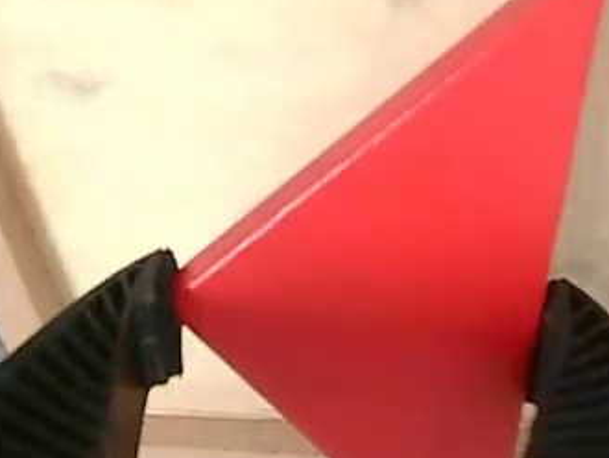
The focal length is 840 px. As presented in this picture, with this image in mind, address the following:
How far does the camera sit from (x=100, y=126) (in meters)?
0.13

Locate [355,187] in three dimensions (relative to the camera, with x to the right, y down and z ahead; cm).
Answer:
(0.7, -0.5, 10.9)

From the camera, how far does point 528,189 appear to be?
0.369 feet

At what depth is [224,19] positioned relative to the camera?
0.12m

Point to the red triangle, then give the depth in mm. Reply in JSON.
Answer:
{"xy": [419, 268], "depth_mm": 116}

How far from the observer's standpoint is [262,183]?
0.14 m

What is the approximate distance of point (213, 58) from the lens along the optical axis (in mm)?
122

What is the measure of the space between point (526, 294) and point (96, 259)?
0.07 m

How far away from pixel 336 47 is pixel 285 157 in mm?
21

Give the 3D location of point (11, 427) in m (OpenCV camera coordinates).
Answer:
(-0.031, 0.021, 0.091)

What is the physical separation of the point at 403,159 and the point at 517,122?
1.5 centimetres

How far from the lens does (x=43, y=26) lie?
12.2 centimetres

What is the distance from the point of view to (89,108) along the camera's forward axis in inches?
5.14

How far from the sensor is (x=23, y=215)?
14.4 cm

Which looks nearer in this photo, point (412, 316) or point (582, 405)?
point (582, 405)

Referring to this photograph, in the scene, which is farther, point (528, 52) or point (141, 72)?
point (141, 72)
